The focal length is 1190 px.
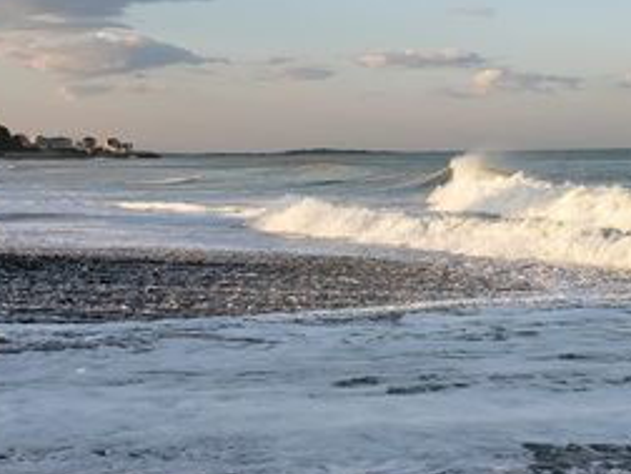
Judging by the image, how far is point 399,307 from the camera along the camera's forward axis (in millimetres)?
12599

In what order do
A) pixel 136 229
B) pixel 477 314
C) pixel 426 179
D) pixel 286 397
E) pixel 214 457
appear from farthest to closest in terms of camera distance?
pixel 426 179 → pixel 136 229 → pixel 477 314 → pixel 286 397 → pixel 214 457

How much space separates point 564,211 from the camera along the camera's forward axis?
3096cm

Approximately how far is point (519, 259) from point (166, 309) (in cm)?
848

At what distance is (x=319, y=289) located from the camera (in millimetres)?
14508

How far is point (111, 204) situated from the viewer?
1596 inches

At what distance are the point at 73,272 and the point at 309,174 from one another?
54.6 meters

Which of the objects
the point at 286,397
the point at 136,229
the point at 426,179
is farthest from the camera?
the point at 426,179

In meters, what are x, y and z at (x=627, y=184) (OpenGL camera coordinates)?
(13.50, 2.29, -50.64)

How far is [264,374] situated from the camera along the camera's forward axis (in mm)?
8446

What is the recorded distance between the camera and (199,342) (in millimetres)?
9999

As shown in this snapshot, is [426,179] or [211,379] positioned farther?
[426,179]

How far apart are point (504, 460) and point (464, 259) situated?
13496 millimetres

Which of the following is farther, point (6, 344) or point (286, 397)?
point (6, 344)

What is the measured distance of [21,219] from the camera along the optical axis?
30313 millimetres

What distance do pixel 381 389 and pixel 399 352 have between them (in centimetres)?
156

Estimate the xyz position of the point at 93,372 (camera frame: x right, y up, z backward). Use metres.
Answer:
(-1.51, -0.93, -8.52)

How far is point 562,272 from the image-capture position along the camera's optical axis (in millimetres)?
17022

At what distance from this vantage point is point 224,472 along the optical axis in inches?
228

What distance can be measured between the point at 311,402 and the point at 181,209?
2938cm

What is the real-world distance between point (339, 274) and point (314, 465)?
10.6 metres

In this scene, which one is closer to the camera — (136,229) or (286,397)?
(286,397)

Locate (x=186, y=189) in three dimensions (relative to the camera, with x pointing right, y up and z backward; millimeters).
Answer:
(-5759, 2155, -55291)
